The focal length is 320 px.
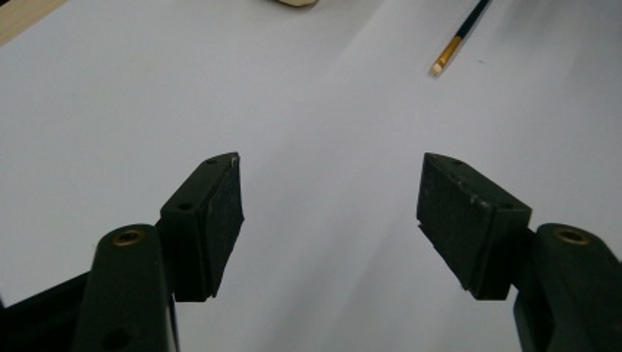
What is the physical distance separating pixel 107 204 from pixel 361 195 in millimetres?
170

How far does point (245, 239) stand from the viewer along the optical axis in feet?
0.651

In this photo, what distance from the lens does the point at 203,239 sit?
0.075m

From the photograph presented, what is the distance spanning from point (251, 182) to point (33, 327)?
15.7 centimetres

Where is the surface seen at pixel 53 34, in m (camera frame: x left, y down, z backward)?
(0.241, -0.133, -0.296)

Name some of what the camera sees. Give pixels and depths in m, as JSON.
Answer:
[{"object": "paintbrush", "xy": [459, 38], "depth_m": 0.257}]

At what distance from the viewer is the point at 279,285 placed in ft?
0.608

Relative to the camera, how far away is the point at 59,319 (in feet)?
0.207

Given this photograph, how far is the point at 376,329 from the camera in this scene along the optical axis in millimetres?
172

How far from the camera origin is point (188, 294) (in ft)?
0.257

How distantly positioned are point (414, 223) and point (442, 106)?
3.79 inches

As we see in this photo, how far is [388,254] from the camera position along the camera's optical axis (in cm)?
19.0

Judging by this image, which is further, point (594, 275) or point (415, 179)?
point (415, 179)

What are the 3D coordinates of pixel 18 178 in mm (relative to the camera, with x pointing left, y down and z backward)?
(210, 1, -227)

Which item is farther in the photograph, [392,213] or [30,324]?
[392,213]

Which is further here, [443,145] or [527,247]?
[443,145]

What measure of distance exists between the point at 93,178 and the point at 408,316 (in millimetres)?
227

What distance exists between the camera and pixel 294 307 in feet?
0.589
